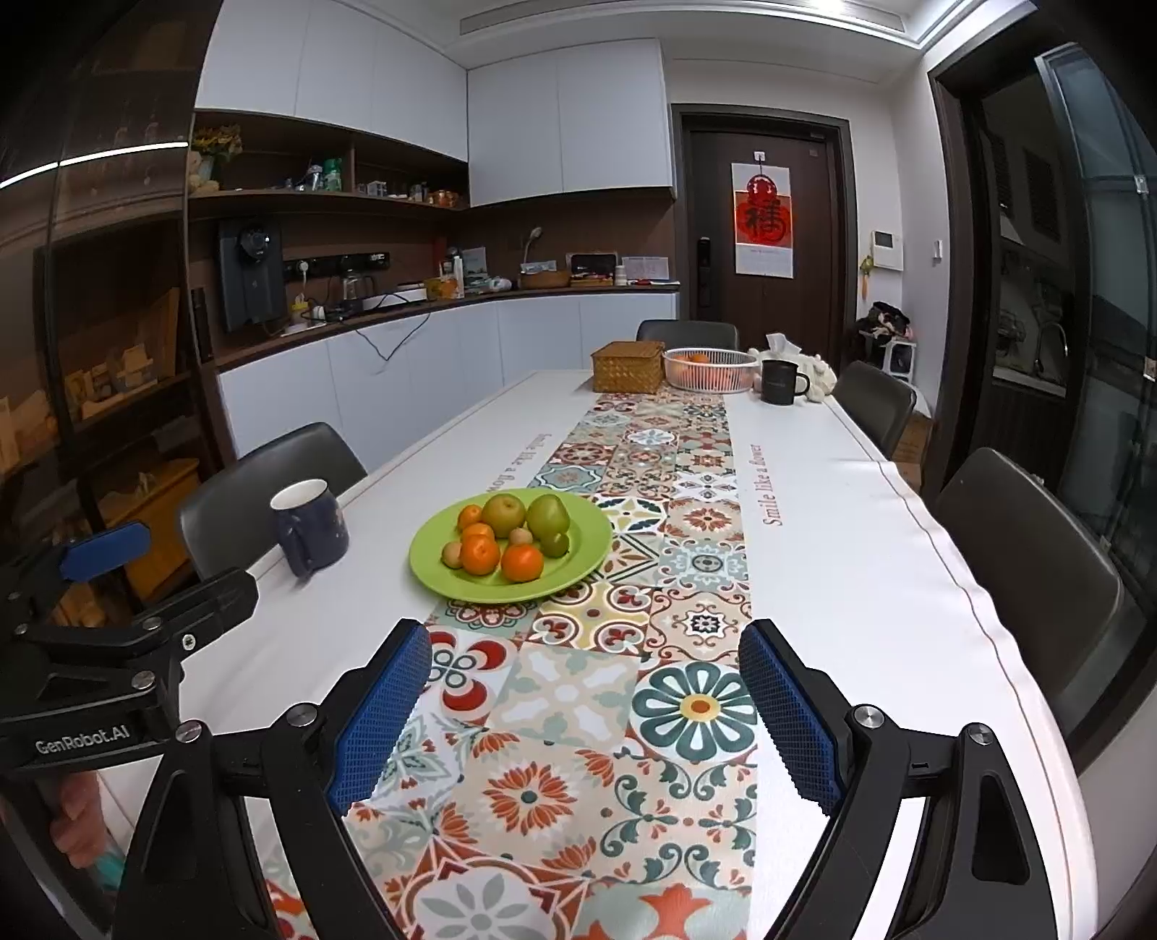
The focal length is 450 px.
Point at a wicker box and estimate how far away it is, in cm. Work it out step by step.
Position in the image: (624, 366)
Edge pixels: (593, 367), (662, 367)
Size in the image = 662 - 593 = 69 px
Actual size ≈ 16.9 cm
Depth = focal length * actual size / size in the image = 450 * 16.9 / 69 = 110.2 cm
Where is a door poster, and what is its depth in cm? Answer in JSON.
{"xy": [761, 191], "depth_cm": 187.7}
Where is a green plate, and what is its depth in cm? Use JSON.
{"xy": [588, 530], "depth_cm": 48.5}
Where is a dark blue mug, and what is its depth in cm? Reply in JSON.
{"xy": [311, 523], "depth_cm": 43.1}
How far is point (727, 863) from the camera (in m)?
0.180
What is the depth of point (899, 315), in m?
1.686
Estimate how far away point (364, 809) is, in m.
0.212
